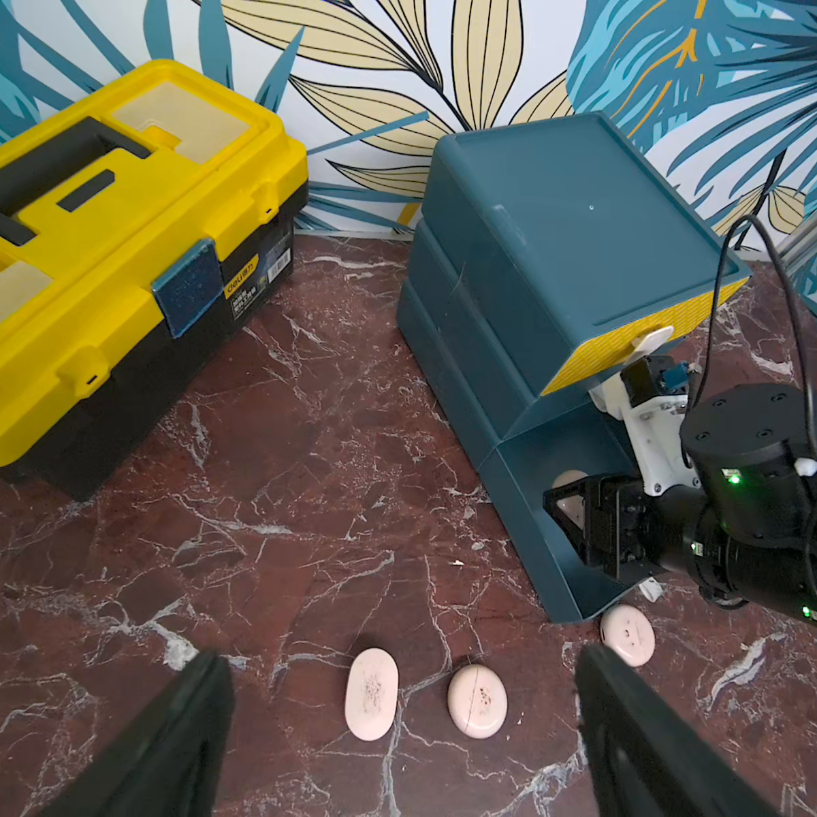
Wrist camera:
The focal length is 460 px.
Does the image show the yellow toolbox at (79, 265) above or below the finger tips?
Above
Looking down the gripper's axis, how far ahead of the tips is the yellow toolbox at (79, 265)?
25.6 cm
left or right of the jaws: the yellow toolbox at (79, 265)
Left
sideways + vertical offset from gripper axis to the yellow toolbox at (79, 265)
Left 22.0 cm, then up 2.8 cm
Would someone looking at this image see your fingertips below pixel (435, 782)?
No
